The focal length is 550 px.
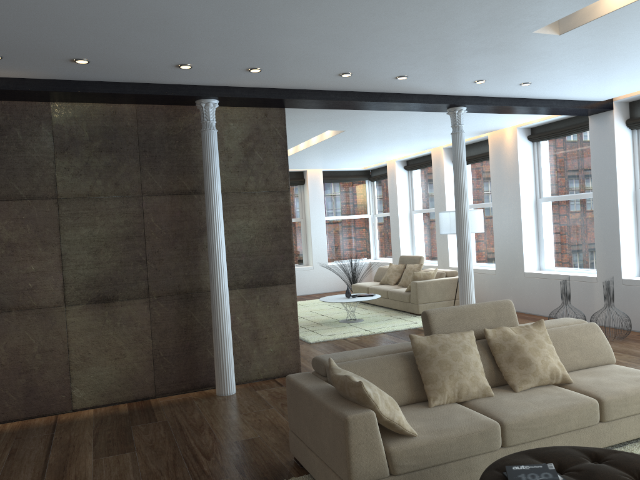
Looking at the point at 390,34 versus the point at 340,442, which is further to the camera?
the point at 390,34

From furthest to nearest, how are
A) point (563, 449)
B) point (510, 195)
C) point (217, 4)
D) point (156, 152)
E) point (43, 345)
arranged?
point (510, 195)
point (156, 152)
point (43, 345)
point (217, 4)
point (563, 449)

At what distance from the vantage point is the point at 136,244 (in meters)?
5.42

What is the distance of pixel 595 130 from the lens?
752cm

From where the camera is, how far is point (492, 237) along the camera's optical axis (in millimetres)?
10125

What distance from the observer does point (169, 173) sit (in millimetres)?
5539

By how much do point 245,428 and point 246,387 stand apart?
47.7 inches

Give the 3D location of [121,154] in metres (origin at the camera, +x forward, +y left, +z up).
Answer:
(5.37, 1.92, 0.83)

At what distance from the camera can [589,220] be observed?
8.11 m

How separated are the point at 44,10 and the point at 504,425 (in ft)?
12.2

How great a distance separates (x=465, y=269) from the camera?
6524 millimetres

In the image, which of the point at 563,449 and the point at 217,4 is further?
the point at 217,4

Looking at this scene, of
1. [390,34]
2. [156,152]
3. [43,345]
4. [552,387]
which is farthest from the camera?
[156,152]

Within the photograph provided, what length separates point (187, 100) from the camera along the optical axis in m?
5.38

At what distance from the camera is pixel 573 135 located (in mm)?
8327

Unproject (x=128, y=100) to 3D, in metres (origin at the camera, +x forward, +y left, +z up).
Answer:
(5.24, 1.81, 1.31)

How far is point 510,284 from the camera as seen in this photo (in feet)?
30.4

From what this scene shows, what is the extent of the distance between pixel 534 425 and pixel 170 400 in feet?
11.3

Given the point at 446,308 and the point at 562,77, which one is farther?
the point at 562,77

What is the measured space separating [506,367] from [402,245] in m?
8.77

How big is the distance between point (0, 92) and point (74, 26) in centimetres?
153

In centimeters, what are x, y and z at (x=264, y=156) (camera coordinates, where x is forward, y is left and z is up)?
(591, 59, 89)

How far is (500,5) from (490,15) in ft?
0.57
